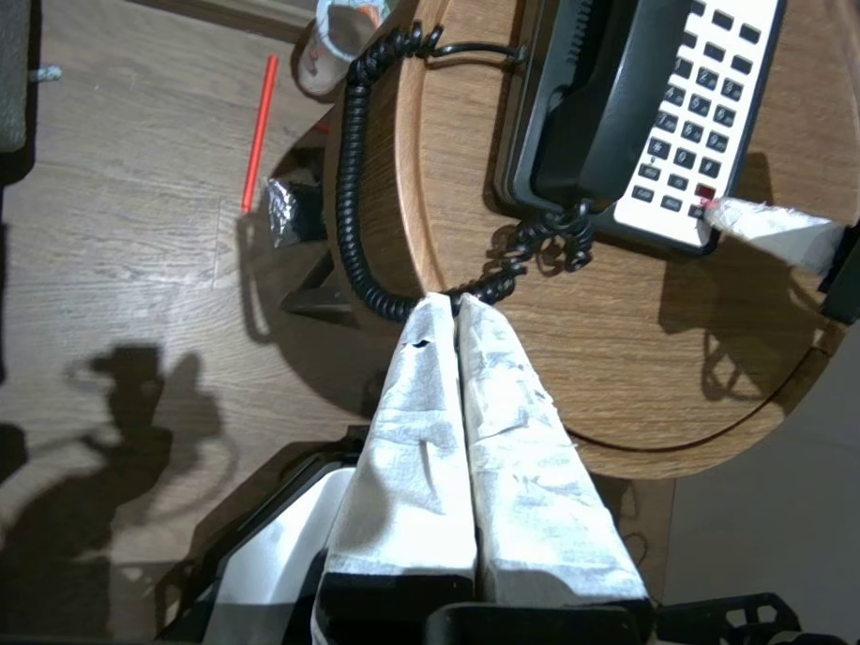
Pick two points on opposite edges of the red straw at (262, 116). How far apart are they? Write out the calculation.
Physical size ≈ 23.8 cm
Endpoints: (244, 211), (274, 55)
Size in pixels = √((274 − 244)² + (211 − 55)²) = 159 px
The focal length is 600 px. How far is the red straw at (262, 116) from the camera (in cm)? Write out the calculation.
Distance from the camera = focal length × physical size / size in pixels = 600 × 23.8 / 159 = 89.8 cm
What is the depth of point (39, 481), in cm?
79.3
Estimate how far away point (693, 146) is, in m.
0.352
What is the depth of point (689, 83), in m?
0.342
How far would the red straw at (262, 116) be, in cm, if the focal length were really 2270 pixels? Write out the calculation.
Distance from the camera = focal length × physical size / size in pixels = 2270 × 23.8 / 159 = 339.8 cm
